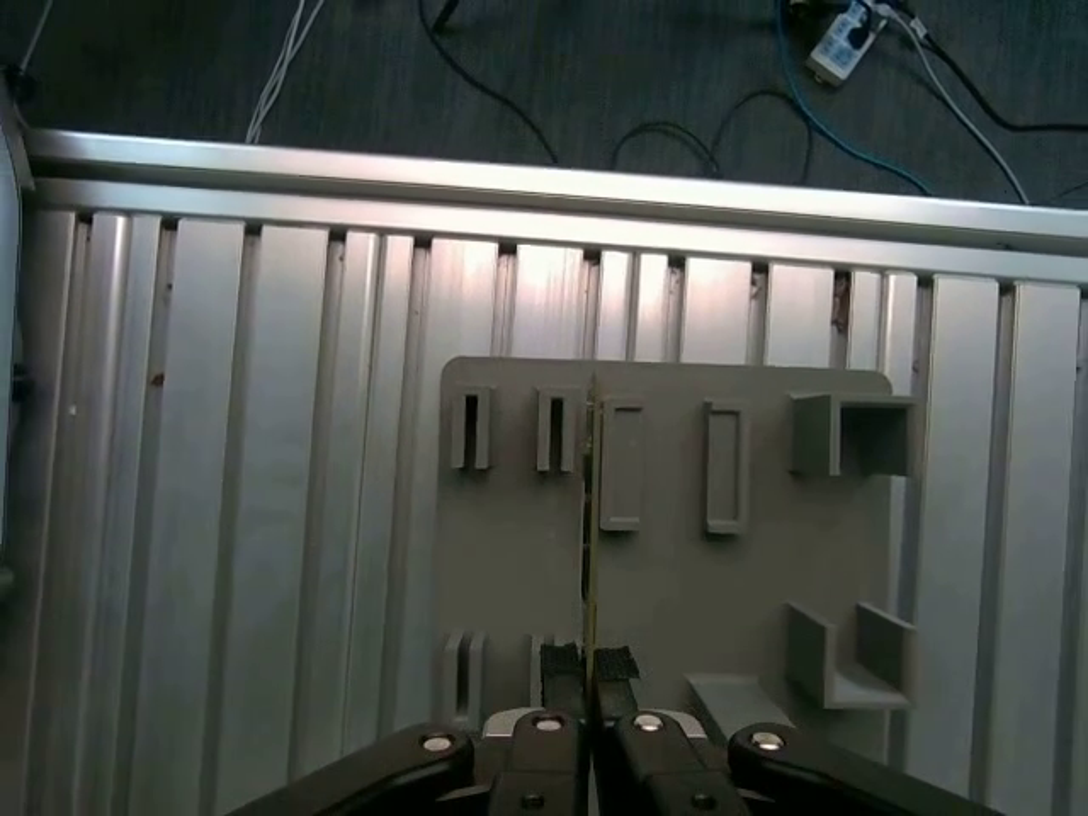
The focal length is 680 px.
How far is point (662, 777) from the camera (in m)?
0.097
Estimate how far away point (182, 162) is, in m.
0.311
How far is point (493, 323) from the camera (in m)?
0.317
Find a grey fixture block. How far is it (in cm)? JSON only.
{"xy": [874, 680], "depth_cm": 28.2}
